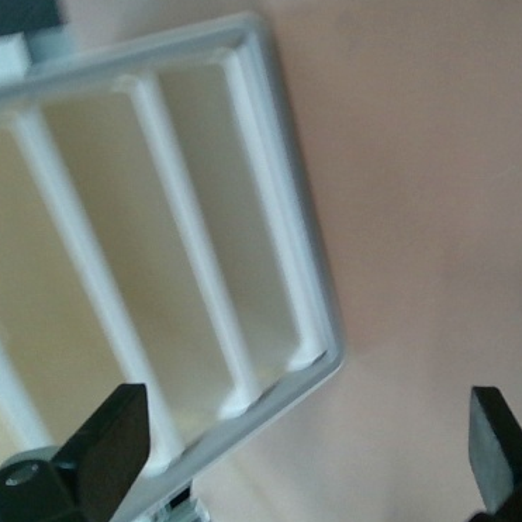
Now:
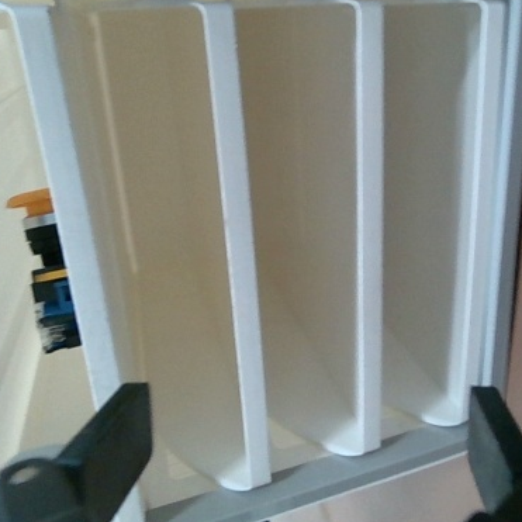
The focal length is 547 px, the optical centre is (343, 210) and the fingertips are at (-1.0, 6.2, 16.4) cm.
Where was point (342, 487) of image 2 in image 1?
[240, 435]
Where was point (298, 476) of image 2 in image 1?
[203, 442]
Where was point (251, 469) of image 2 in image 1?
[164, 449]
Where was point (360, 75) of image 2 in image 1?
[156, 130]
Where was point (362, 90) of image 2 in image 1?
[160, 139]
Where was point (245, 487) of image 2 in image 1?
[163, 467]
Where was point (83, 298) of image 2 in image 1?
out of view
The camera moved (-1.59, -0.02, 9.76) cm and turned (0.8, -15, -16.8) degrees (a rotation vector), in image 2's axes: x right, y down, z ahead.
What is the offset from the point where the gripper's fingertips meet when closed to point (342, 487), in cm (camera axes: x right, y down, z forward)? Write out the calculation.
Same point in image 1: (240, 435)
Lens distortion: small
Corrected for the turn = (240, 435) rotated by (-0.8, 15, 16.8) degrees = (322, 419)
Shift in y = 419 - 487 = -68 px
Pixels from centre = 419 - 210 = 209 px
Depth = (focal length × move down - pixels from centre × move ahead) / shift = (547 × (-0.02) - 209 × 9.76) / (-68) = (-10.94 - 2039.84) / (-68) = -2050.78 / (-68) = 30.2 cm
Right of the camera ≈ -0.1 cm
Down from the camera ≈ 15.5 cm
From the fingertips = (right, down, depth) - fingertips = (-0.1, 15.5, 30.2) - (-1.0, 6.2, 16.4) = (0.9, 9.3, 13.8) cm
Would the fingertips close on that exact spot? no
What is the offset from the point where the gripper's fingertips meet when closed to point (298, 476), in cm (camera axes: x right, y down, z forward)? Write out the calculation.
Same point in image 1: (203, 442)
Lens distortion: small
Corrected for the turn = (203, 442) rotated by (-0.8, 15, 16.8) degrees = (288, 412)
Shift in y = 412 - 476 = -64 px
Pixels from centre = 412 - 210 = 202 px
Depth = (focal length × move down - pixels from centre × move ahead) / shift = (547 × (-0.02) - 202 × 9.76) / (-64) = (-10.94 - 1971.52) / (-64) = -1982.46 / (-64) = 31.0 cm
Right of the camera ≈ -2.5 cm
Down from the camera ≈ 15.2 cm
From the fingertips = (right, down, depth) - fingertips = (-2.5, 15.2, 31.0) - (-1.0, 6.2, 16.4) = (-1.5, 9.0, 14.6) cm
Would the fingertips close on that exact spot? no
